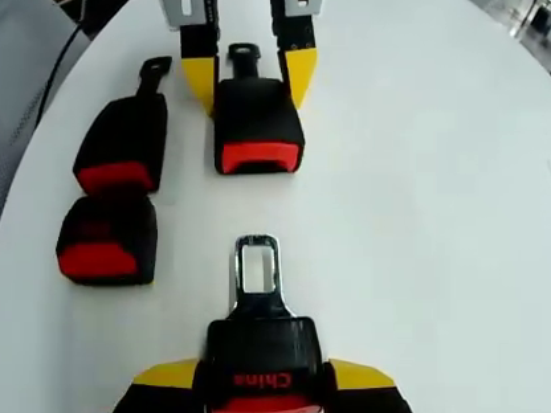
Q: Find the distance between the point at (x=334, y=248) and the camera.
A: Looking through the camera, the point at (x=334, y=248) is about 16.0 cm away.
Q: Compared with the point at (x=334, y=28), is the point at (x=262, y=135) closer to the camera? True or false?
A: true
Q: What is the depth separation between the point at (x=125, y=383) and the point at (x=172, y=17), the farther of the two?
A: With the point at (x=125, y=383) set to zero depth, the point at (x=172, y=17) sits at 3.0 cm.
